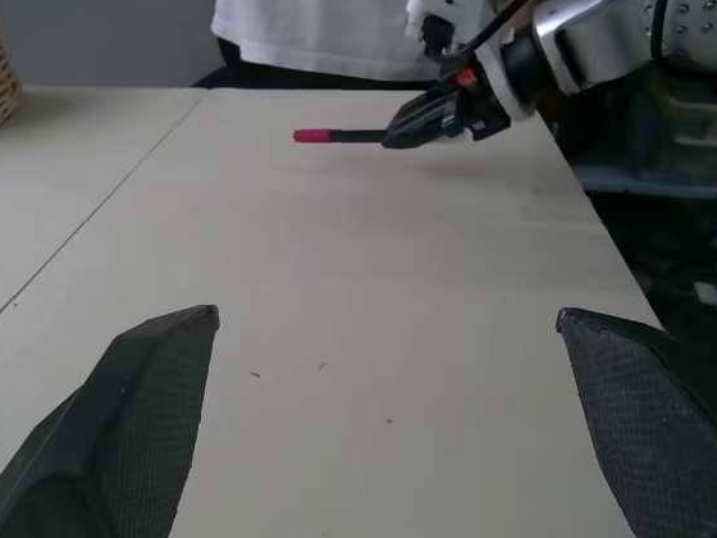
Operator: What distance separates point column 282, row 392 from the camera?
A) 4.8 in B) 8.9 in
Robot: B) 8.9 in
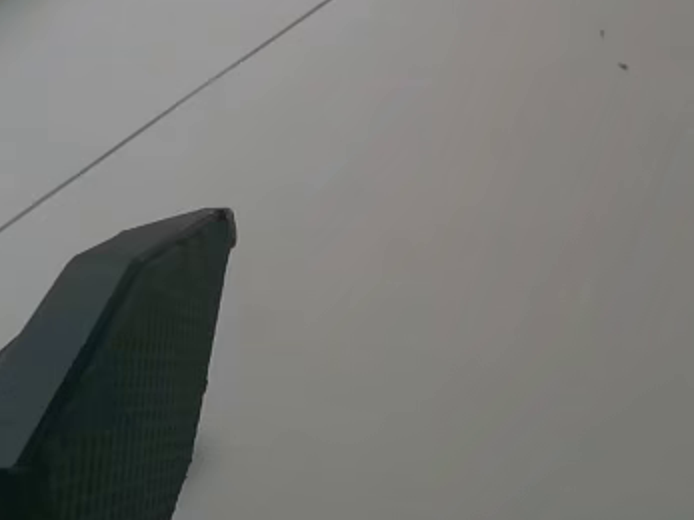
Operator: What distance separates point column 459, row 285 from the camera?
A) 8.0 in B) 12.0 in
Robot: A) 8.0 in
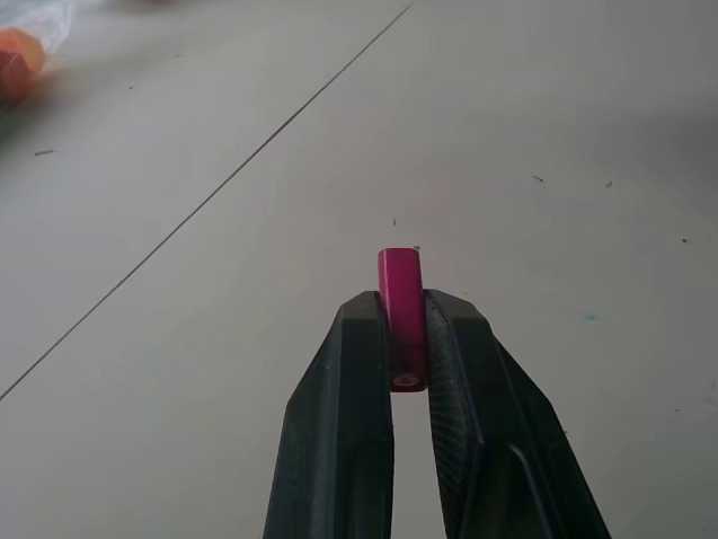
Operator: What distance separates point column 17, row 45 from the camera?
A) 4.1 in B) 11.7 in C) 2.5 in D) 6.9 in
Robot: B) 11.7 in
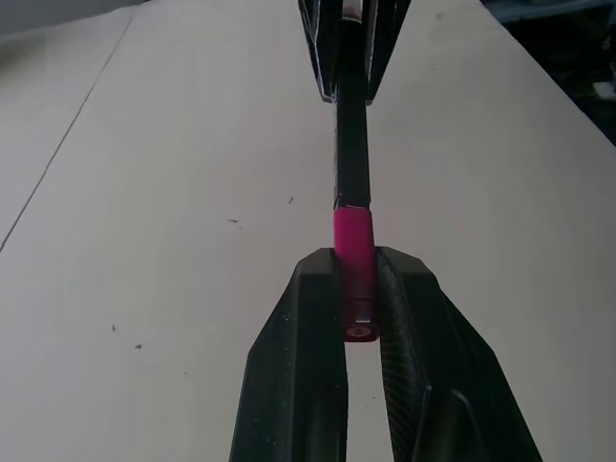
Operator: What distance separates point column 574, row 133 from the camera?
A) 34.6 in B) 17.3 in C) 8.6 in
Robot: C) 8.6 in
